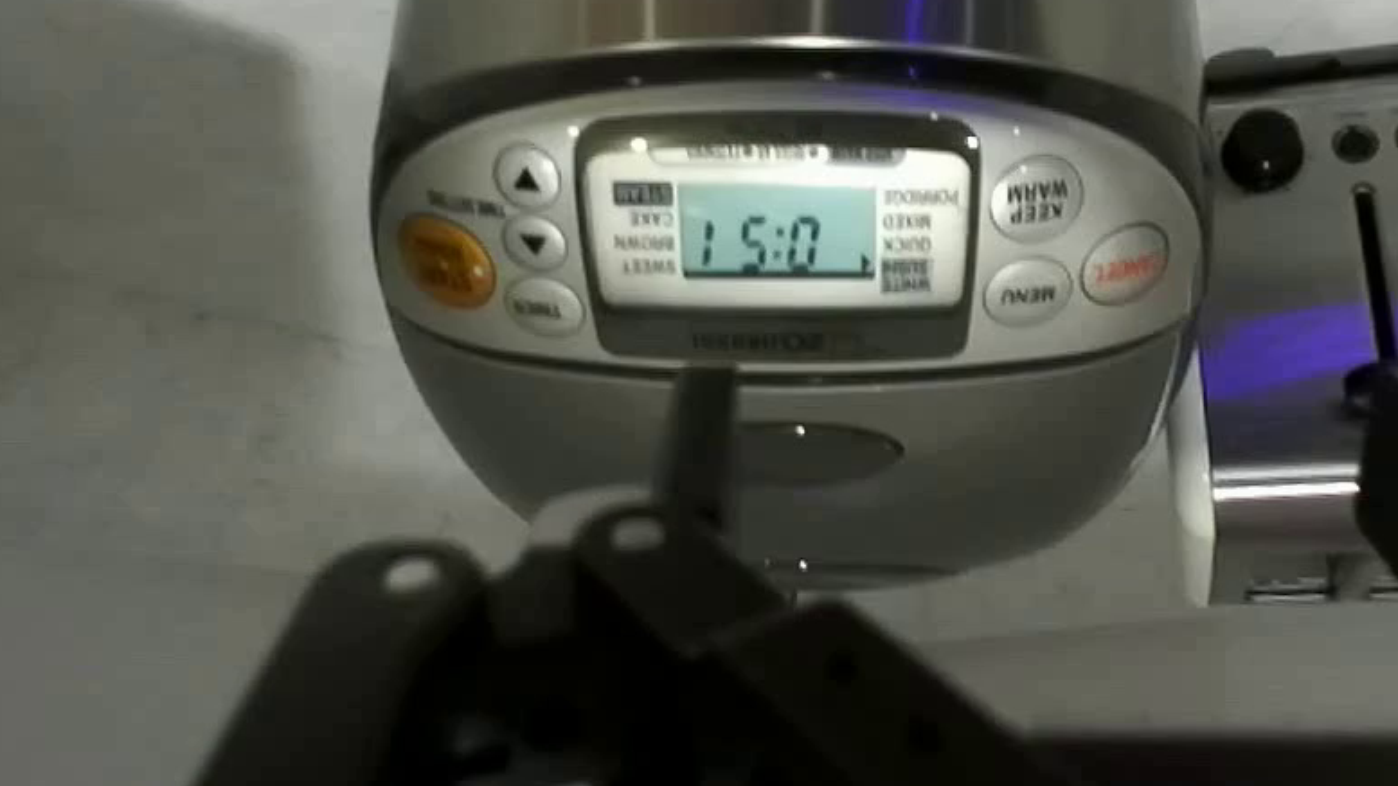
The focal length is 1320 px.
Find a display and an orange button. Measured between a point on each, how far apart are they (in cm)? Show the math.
Display: at (765, 229), depth ≈ 29.6 cm
Orange button: at (445, 261), depth ≈ 30.4 cm
Gap across the image ≈ 7.4 cm
Depth gap = 30.4 - 29.6 = 0.8 cm
Total distance = √(gap across the image² + depth gap²) = √(7.4² + 0.8²) = 7.4 cm
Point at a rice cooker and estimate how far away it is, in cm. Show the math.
Pixel: (788, 121)
Edge pixels: (391, 73), (1201, 148)
Span in the image = √((1201 - 391)² + (148 - 73)²) = 813 px
Real span ≈ 18.9 cm
Distance from the camera = focal length × real span / span in the image = 1320 × 18.9 / 813 = 30.7 cm
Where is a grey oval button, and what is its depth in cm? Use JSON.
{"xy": [788, 454], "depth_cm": 33.0}
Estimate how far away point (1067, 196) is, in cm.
28.6
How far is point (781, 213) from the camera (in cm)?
29.3
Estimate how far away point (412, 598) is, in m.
0.11
